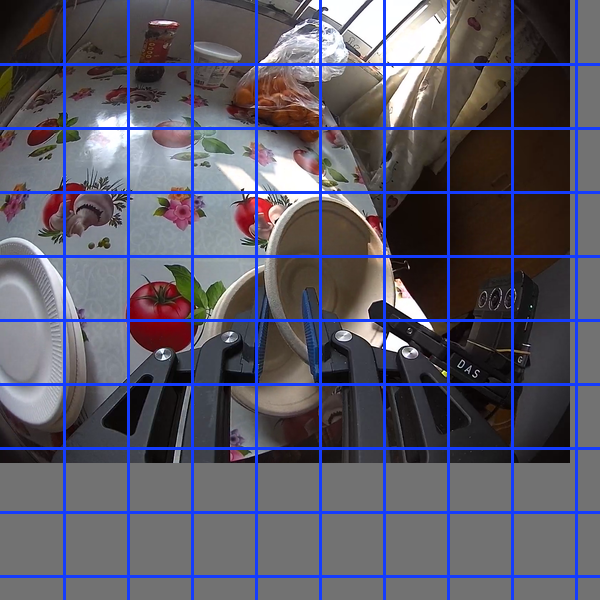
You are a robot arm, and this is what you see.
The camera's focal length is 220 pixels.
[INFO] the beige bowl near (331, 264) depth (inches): 7.8
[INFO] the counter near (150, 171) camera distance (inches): 8.9
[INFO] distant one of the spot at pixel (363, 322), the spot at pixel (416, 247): spot at pixel (416, 247)
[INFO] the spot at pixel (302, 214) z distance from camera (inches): 6.5
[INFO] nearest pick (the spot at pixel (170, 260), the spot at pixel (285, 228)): spot at pixel (285, 228)
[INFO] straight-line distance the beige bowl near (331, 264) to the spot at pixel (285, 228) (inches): 2.9
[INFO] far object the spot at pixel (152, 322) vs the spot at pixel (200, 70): spot at pixel (200, 70)
